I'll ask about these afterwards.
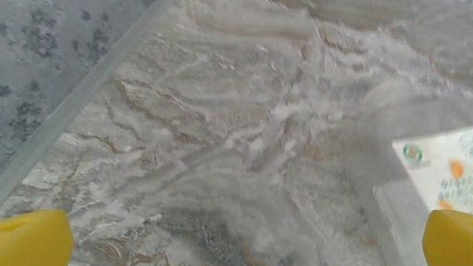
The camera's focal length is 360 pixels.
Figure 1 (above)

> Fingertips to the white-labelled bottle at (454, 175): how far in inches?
6.2 inches, roughly.
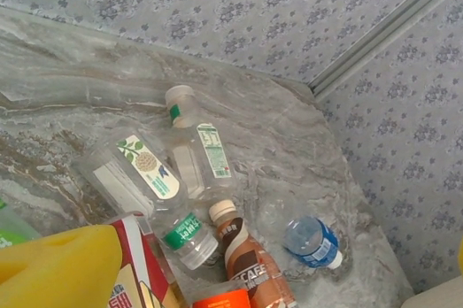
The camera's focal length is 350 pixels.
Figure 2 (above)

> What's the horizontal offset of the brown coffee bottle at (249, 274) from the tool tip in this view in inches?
It's 1.6 inches left.
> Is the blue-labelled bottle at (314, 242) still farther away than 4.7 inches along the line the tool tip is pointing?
Yes.
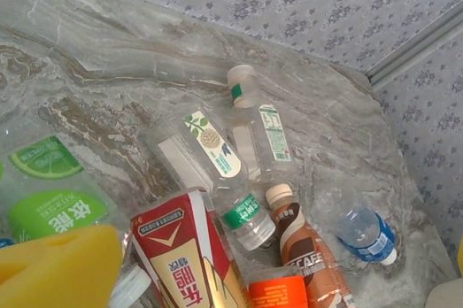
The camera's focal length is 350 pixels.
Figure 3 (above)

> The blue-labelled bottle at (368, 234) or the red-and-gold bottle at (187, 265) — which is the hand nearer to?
The red-and-gold bottle is closer.
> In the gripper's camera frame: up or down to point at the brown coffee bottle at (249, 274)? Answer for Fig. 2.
Down, toward the brown coffee bottle at (249, 274).
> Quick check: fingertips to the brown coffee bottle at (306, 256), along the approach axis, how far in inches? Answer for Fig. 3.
That'd be 7.9 inches.
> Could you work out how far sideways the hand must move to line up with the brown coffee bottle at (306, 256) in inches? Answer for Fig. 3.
My estimate is 0.8 inches right.
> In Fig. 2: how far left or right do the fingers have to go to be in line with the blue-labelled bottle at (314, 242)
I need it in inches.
Estimate: 1.5 inches right.
